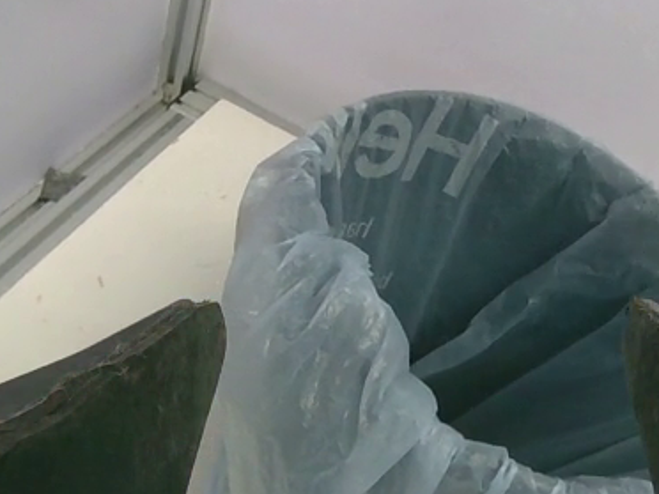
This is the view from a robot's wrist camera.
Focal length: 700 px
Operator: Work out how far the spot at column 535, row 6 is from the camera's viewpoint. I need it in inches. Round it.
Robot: 24 inches
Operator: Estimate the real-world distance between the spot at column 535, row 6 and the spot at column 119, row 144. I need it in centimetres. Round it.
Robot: 42 centimetres
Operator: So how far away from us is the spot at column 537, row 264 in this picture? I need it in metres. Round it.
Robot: 0.42 metres
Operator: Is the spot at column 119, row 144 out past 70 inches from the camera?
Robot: no
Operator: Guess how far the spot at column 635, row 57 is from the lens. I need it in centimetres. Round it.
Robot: 59 centimetres
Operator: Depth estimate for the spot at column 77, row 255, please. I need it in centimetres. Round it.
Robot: 58 centimetres
